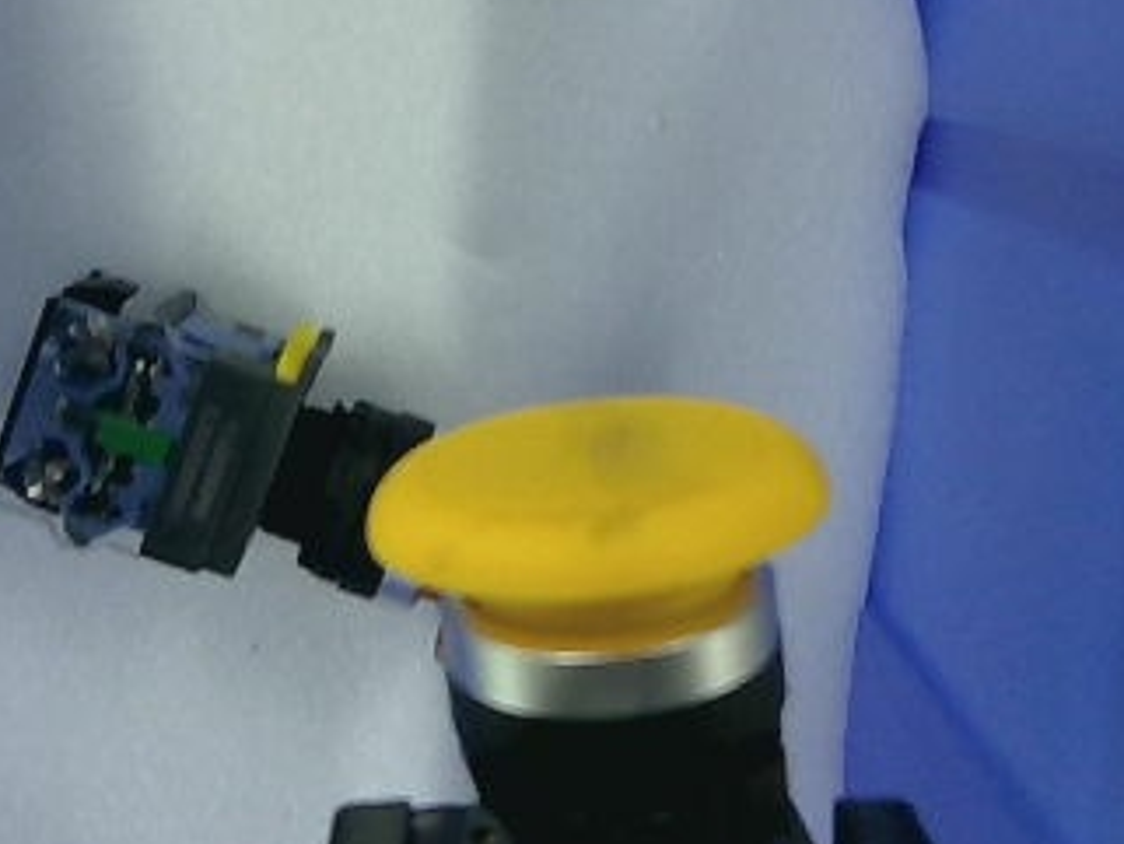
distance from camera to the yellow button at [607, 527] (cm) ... 14.5
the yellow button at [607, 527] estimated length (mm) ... 43
